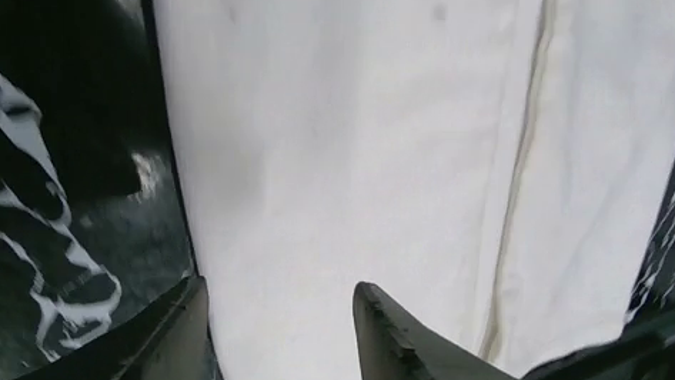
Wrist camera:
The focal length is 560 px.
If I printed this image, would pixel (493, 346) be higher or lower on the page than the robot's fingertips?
In the image, pixel (493, 346) appears lower than the robot's fingertips.
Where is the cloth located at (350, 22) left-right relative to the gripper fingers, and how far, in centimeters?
Approximately 2.1 centimeters to the right.
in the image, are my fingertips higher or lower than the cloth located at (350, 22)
The fingertips are lower in the image.
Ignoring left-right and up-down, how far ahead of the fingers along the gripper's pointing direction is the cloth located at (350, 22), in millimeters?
Around 74 millimeters to go.
